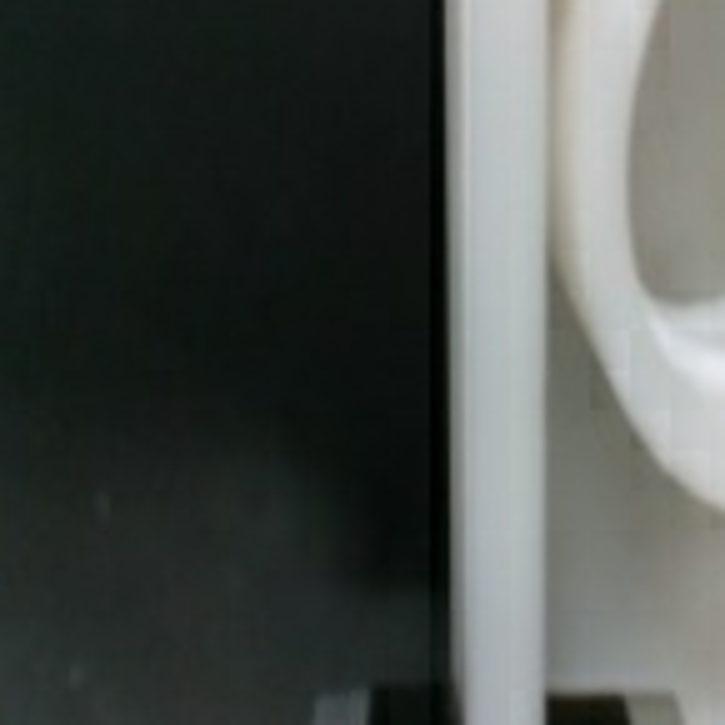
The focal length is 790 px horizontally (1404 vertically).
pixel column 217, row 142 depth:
3.6 inches
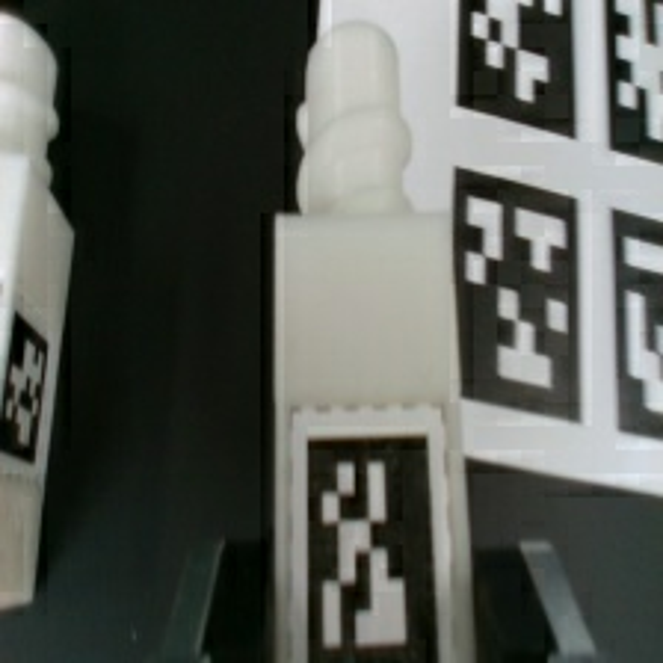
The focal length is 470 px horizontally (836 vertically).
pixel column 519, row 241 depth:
6.7 inches
